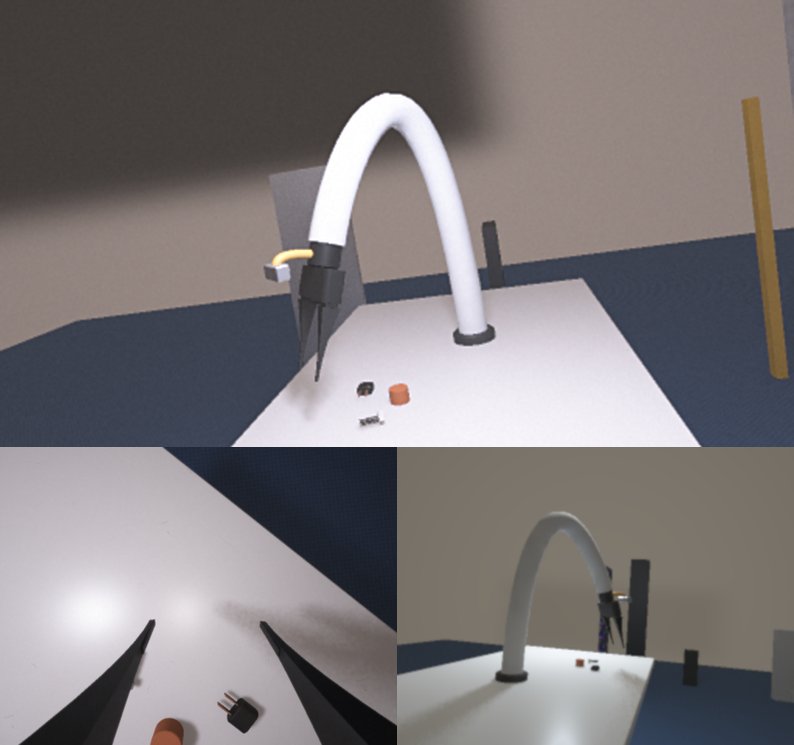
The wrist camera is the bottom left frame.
Do you know how far the fingertips are from the plug, in cm? Round it. Leave out the unit. 13
how much further does the gripper need to advance to be level with the cylinder
I need it in cm. Round it. Leave out the unit. 1
lateral offset of the cylinder from the gripper fingers, in cm? Round it. Leave out the unit. Use signs: + is right. -4
in gripper-cam coordinates, is the cylinder an up move or a down move? down
